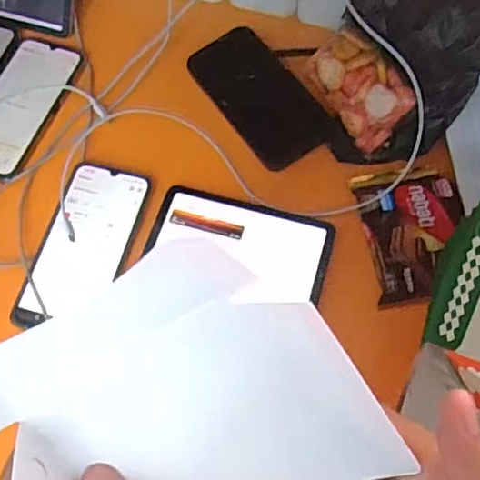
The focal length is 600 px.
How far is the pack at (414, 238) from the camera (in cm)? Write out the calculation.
Endpoints: (390, 172), (420, 301)
Actual size ≈ 12.0 cm
Size in pixels = √((420 − 390)² + (301 − 172)²) = 132 px
Depth = focal length × actual size ÷ size in pixels = 600 × 12.0 ÷ 132 = 54.5 cm
